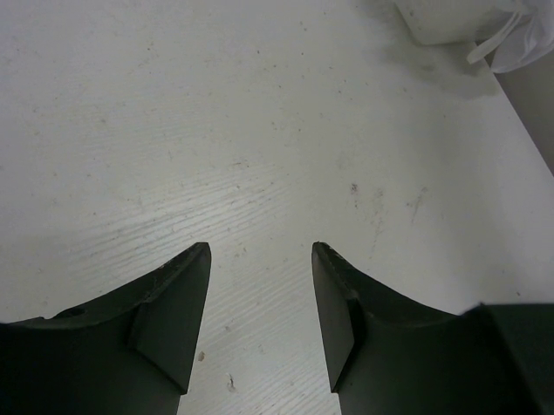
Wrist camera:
what's the real distance the spot at <264, 282> to the spot at <415, 131>
Give it in cm.
26.5
Would the spot at <327, 199> be more than 70cm from the camera in this shot? Write 1 for yes and 0 for no.
0
depth from camera for the spot at <345, 339>
Give it in cm.
8.7
Is the spot at <415, 131> more than 20cm from where the picture was taken? Write 1 for yes and 0 for no.
1
